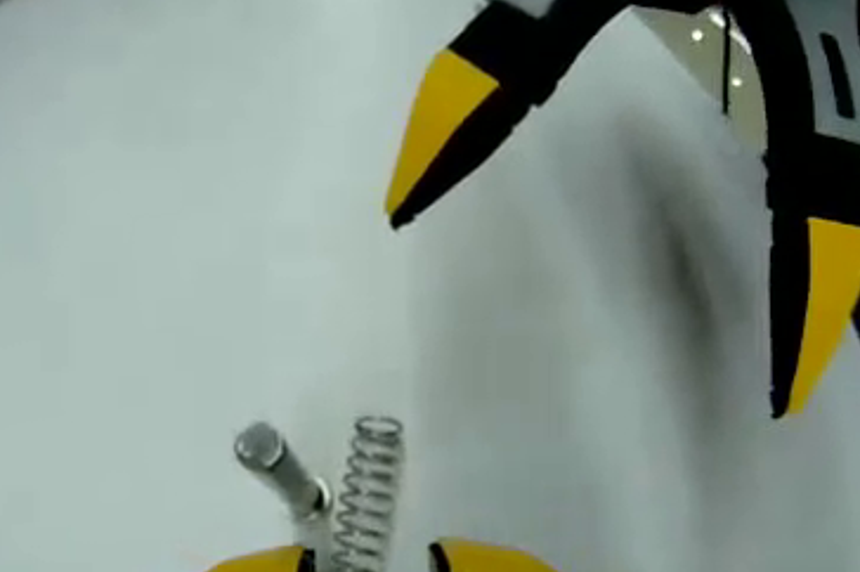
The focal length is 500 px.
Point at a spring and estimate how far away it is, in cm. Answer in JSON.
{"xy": [374, 471], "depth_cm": 15.7}
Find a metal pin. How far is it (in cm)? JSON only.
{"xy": [263, 452], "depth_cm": 10.5}
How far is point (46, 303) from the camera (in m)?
0.213
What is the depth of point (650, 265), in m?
0.192
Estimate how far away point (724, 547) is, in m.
0.125
